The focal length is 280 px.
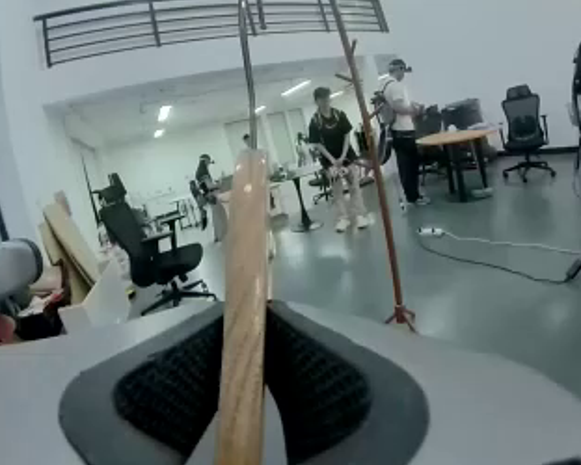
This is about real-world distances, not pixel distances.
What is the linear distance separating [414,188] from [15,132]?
4551 mm

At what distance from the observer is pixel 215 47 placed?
3474mm

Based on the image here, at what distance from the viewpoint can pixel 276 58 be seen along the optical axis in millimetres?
3944

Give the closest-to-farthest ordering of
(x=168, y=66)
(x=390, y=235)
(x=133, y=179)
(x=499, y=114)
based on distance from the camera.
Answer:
(x=390, y=235), (x=168, y=66), (x=499, y=114), (x=133, y=179)

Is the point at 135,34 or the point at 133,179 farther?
the point at 133,179

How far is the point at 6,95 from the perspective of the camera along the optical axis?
1631 mm

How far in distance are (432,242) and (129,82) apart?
13.424 feet

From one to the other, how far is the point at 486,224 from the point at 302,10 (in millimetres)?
4669

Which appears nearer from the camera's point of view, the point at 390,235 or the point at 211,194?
the point at 390,235

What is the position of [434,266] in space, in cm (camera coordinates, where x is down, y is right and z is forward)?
(30.3, 114.2, 220.8)

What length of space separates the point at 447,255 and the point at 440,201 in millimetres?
1476

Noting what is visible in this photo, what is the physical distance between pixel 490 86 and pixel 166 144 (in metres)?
7.856

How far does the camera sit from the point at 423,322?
1.693m

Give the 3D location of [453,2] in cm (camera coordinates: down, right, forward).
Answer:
(-385.0, 310.4, 366.5)

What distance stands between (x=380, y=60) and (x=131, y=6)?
5.041 metres

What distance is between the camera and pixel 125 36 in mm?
2929

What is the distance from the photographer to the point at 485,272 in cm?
191.5

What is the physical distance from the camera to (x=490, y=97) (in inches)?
156.39

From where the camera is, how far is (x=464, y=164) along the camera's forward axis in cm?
435.9

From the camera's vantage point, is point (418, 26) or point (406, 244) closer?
point (406, 244)

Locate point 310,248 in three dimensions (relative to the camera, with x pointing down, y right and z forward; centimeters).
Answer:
(18.3, 22.3, 327.7)

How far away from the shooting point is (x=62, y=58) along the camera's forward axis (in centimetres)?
257.9

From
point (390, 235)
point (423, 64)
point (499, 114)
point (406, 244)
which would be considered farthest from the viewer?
point (423, 64)
